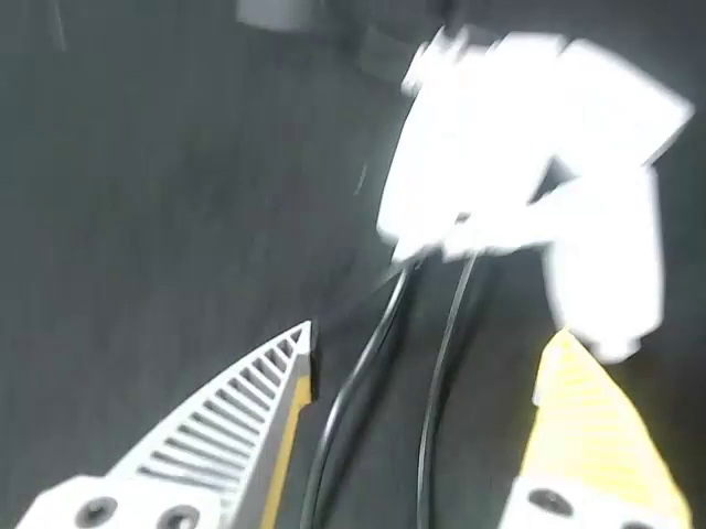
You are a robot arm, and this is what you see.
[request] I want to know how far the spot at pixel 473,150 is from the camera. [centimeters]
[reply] 17.9
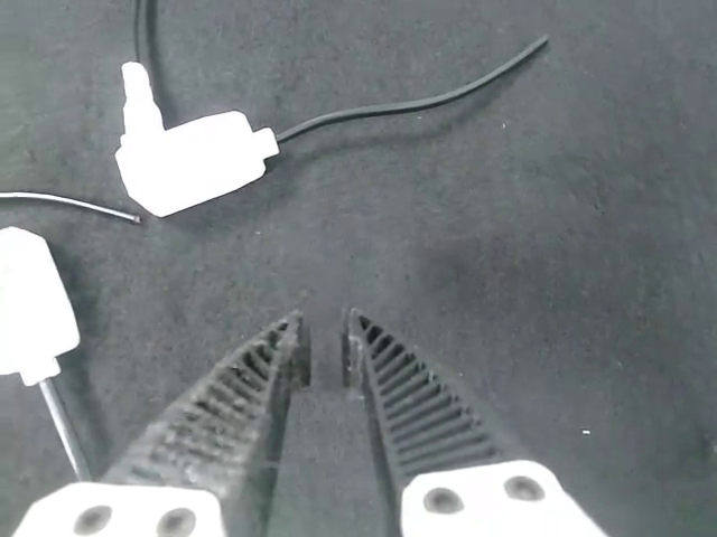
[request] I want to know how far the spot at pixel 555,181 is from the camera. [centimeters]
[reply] 21.4
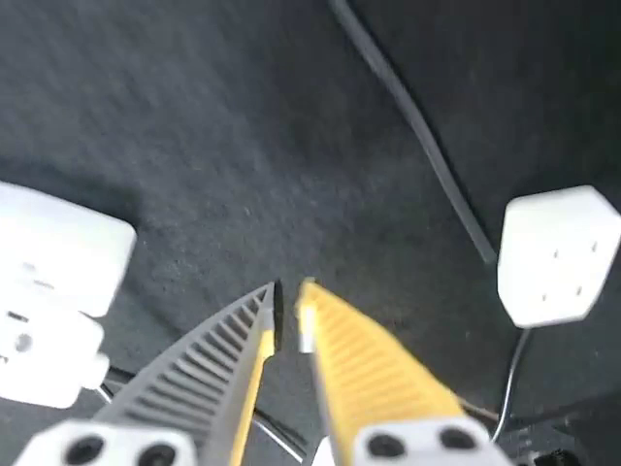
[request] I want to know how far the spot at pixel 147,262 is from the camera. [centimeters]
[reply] 16.2
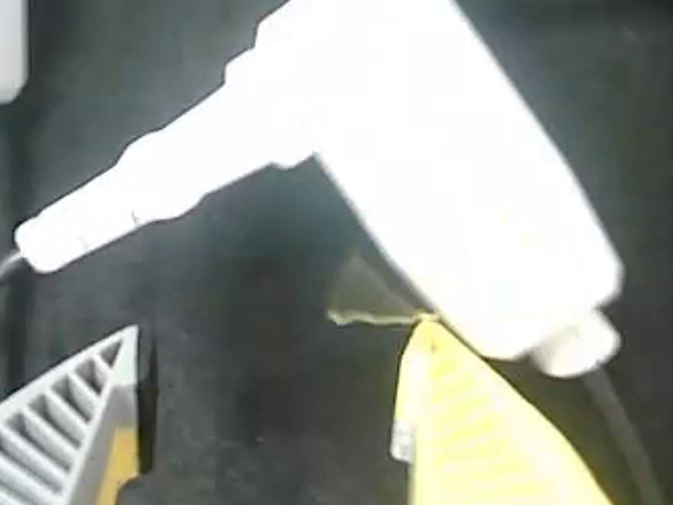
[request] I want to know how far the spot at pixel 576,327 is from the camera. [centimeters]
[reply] 11.4
